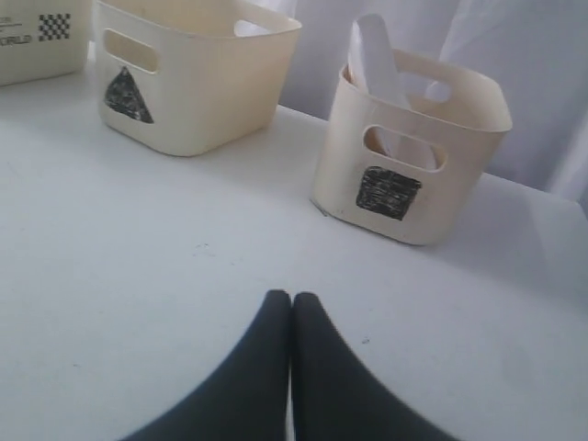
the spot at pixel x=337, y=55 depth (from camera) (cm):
78.5
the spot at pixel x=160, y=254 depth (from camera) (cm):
38.9
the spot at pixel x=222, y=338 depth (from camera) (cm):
32.7
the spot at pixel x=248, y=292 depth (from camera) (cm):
37.1
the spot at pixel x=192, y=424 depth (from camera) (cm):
6.5
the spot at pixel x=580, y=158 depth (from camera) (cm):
75.4
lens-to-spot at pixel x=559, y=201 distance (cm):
68.9
